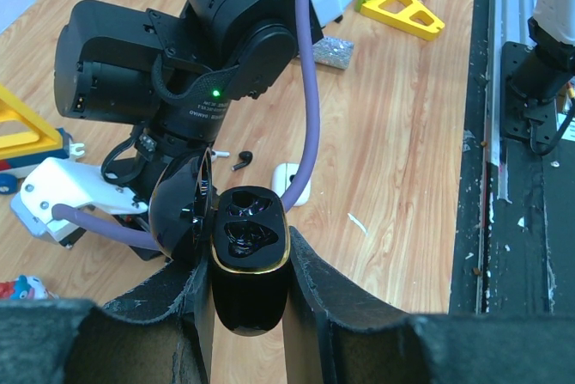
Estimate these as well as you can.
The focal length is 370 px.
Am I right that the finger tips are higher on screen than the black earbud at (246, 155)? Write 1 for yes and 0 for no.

0

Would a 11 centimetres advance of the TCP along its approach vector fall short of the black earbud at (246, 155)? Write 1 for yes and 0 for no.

1

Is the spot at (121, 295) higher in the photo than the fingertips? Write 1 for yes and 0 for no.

0

